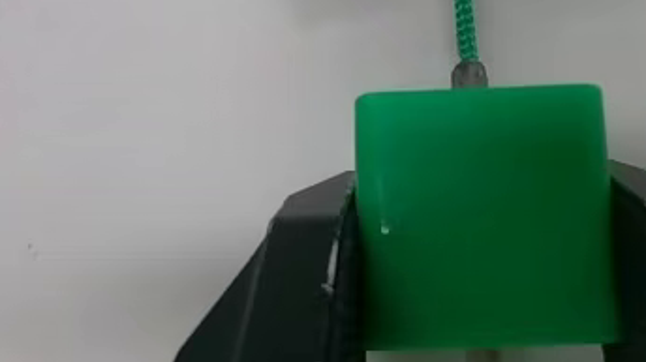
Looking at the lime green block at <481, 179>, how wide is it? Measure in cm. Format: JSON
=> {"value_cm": 2.7}
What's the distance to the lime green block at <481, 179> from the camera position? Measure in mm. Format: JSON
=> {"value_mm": 81}
